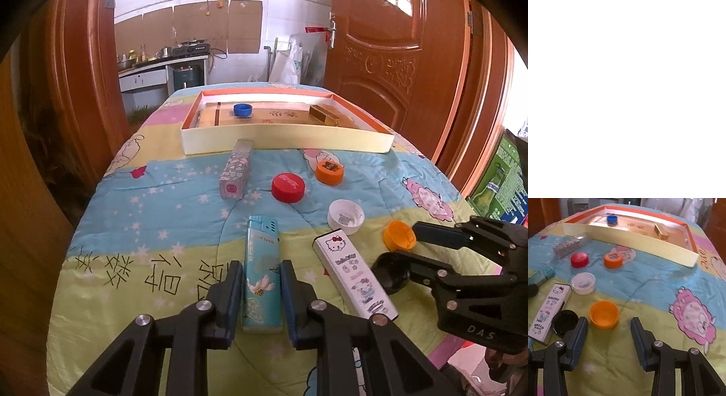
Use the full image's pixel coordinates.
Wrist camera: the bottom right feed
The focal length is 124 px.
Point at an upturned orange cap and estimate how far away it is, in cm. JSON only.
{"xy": [604, 314], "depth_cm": 12.7}
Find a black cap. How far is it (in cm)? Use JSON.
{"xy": [564, 324], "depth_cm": 11.5}
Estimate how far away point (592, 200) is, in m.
1.647
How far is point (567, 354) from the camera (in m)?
0.069
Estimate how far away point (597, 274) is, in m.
0.177
